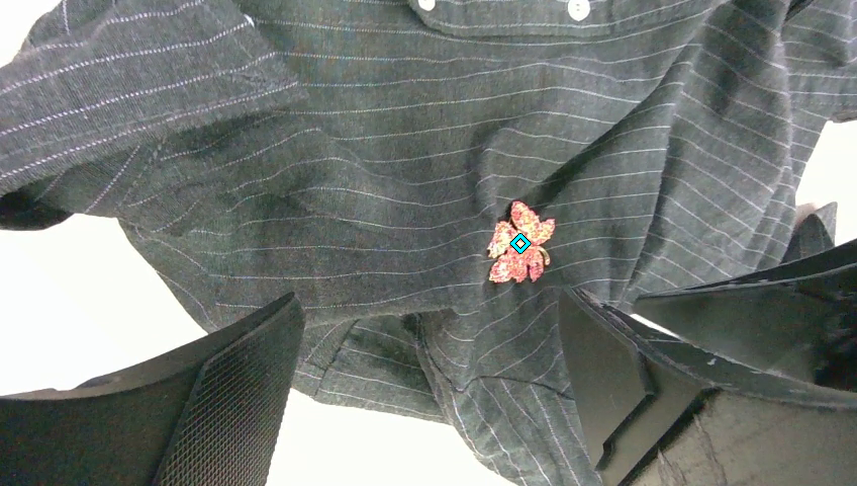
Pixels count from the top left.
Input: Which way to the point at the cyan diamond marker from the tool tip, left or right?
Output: It's right for the point at the cyan diamond marker.
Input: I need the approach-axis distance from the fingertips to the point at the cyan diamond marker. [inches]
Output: Something like 2.5 inches.
